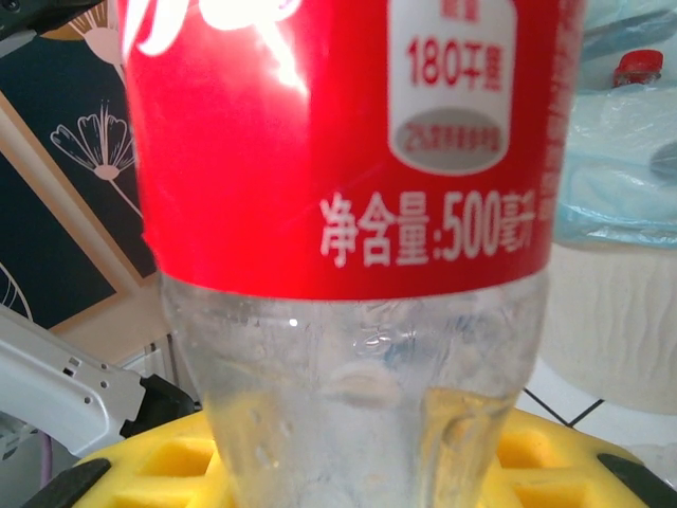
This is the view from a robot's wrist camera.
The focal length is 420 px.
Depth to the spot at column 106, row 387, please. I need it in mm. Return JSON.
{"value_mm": 343}
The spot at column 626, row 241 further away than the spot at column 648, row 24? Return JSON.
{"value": false}
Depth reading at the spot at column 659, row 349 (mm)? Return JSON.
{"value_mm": 308}
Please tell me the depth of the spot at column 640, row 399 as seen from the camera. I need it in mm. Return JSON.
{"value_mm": 356}
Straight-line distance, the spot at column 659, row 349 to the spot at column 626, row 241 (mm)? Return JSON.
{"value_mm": 116}
